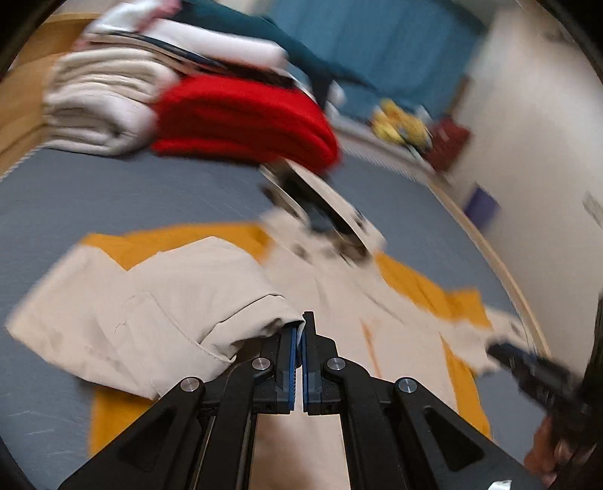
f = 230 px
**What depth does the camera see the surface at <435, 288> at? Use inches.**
Depth: 19.7in.

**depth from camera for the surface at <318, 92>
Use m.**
I'd say 0.685m.

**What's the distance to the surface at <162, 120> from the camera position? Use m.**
I'd estimate 0.487m.

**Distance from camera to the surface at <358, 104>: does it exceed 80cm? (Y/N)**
Y

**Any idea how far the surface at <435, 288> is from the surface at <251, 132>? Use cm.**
Best guess: 63.3cm.

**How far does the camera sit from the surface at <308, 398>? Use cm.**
Depth: 6.8cm.

